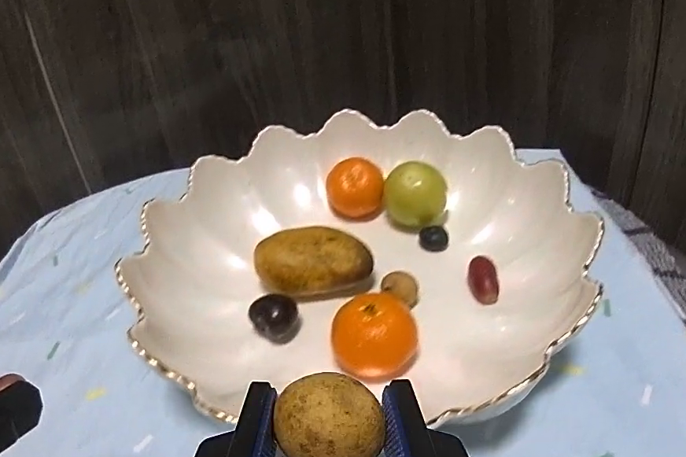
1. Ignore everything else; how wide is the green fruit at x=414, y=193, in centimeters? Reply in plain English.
A gripper closing on the green fruit at x=414, y=193 needs an opening of about 4.5 centimeters.
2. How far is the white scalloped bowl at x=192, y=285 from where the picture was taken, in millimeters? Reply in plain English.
From the lens, the white scalloped bowl at x=192, y=285 is about 316 millimeters away.
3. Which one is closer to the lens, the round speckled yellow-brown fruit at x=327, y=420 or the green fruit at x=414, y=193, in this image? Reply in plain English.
Checking the round speckled yellow-brown fruit at x=327, y=420 against the green fruit at x=414, y=193, the one with less depth is the round speckled yellow-brown fruit.
